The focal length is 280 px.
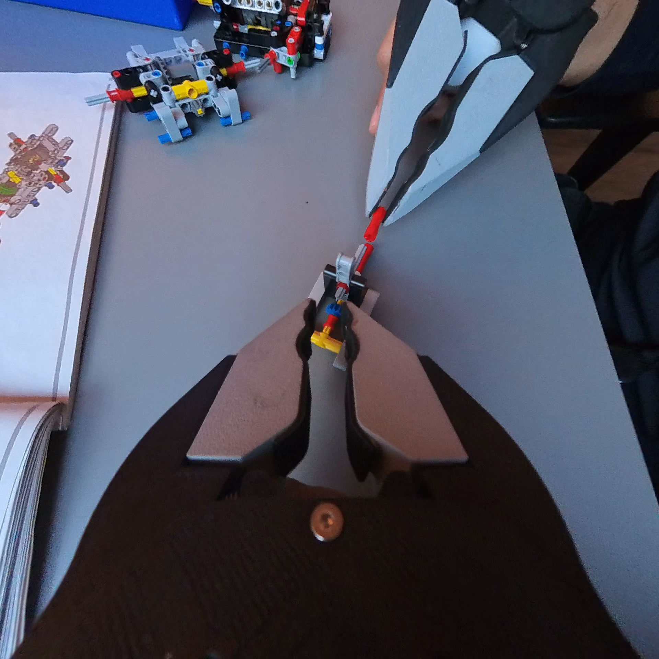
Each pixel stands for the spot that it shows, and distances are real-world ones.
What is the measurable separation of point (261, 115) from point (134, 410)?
0.238 m

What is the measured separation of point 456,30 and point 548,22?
43mm

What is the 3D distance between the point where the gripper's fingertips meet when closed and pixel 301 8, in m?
0.266

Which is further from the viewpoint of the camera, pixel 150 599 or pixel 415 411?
pixel 415 411

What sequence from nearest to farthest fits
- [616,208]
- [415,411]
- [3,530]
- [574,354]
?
[415,411] < [3,530] < [574,354] < [616,208]

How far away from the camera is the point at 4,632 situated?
0.115 metres

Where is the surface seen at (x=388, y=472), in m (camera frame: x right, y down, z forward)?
(0.014, 0.035, 0.068)

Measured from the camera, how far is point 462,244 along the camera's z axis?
0.204 metres

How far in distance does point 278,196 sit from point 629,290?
11.70 inches

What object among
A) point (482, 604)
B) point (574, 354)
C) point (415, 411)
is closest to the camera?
point (482, 604)

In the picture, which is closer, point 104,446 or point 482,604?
point 482,604

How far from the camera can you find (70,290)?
0.165 metres

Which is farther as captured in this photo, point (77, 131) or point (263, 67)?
point (263, 67)

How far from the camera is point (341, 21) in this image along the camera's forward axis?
0.273m

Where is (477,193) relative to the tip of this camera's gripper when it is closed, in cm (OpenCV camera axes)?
(11.8, -9.4, 6.8)

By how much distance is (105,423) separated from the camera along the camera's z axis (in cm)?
14.9

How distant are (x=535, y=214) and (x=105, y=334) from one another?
12.39 inches

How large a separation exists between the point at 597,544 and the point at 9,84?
1.631 ft

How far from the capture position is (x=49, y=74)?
0.710 ft

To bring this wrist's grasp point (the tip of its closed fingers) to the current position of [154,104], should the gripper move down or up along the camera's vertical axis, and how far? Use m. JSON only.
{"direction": "up", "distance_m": 0.146}

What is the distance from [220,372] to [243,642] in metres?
0.063

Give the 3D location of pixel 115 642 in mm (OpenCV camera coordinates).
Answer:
(-29, 43, 38)

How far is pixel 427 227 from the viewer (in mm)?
206

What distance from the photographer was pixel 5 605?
11.7 cm

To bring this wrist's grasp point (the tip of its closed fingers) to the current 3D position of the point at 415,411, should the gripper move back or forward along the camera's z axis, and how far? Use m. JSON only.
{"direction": "back", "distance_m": 0.077}

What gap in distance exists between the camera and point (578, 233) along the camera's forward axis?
0.319m

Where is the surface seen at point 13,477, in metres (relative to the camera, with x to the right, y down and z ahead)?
(-0.141, 0.066, 0.123)
